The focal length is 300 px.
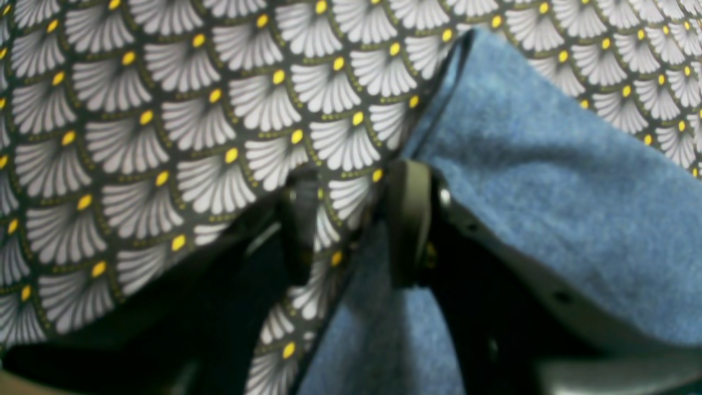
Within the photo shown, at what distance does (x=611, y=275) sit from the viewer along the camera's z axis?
0.131 meters

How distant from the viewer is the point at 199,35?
5.01 inches

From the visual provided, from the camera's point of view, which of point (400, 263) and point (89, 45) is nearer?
point (400, 263)

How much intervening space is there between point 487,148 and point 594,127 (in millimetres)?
56

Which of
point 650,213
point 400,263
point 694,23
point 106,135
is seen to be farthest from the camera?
point 694,23

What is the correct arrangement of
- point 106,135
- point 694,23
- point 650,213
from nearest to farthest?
point 106,135
point 650,213
point 694,23

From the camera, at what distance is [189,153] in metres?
0.119

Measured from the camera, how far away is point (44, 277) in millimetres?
106

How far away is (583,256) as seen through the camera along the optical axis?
13.1 cm

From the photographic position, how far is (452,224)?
8.3 cm

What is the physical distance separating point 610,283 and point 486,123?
9.0 centimetres

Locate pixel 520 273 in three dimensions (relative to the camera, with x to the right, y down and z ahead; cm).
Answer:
(3.4, 1.5, 6.2)

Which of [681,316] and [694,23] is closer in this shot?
[681,316]

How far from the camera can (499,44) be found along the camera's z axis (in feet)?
0.459

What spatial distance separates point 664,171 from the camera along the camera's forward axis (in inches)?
5.51

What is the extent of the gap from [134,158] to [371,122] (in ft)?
0.319

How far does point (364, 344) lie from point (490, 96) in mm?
117

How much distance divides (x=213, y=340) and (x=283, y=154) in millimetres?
77

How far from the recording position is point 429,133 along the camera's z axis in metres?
0.129

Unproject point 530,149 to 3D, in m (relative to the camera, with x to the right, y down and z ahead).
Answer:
(0.077, -0.023, 0.132)

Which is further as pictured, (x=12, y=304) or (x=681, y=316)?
(x=681, y=316)

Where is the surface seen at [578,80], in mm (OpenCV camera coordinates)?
(113, -61, 151)

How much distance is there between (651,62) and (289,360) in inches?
9.21
